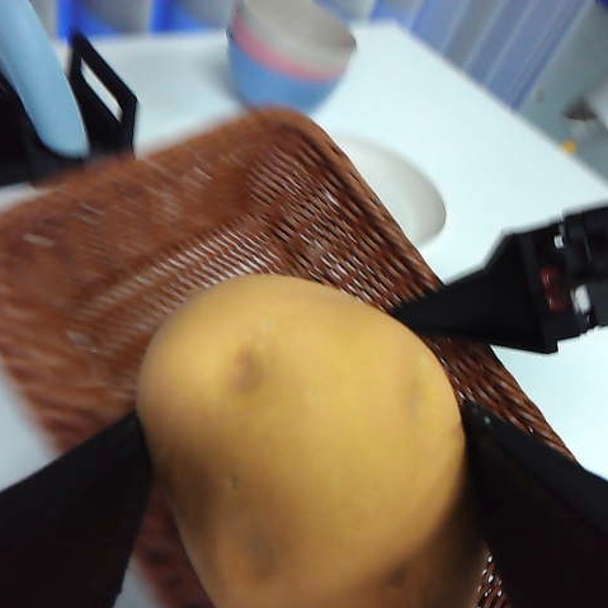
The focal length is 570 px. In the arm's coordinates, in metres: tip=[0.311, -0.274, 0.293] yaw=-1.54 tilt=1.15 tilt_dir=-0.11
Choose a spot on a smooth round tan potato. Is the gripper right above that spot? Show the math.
Smooth round tan potato: pixel (312, 444)
Spot straight below the gripper: (309, 421)
Offset right in the image ≈ -0.008 m
Offset up in the image ≈ -0.024 m
Image right, in the arm's axes = (cos(yaw), sin(yaw)) = (cos(-1.54), sin(-1.54)) = (0.031, -1.000)
Image up, in the arm's axes = (-sin(yaw), cos(yaw)) = (1.000, 0.031)
Move = offset right × image right + offset up × image up = -0.008 × (0.031, -1.000) + (-0.024) × (1.000, 0.031) = (-0.024, 0.007) m
Target = tip + move = (0.311, -0.274) + (-0.024, 0.007) = (0.287, -0.267) m
Distance to move = √((-0.024)² + 0.007²) = 0.025 m
Lined up (within 0.02 m)? 0.025 ≥ 0.02, so no
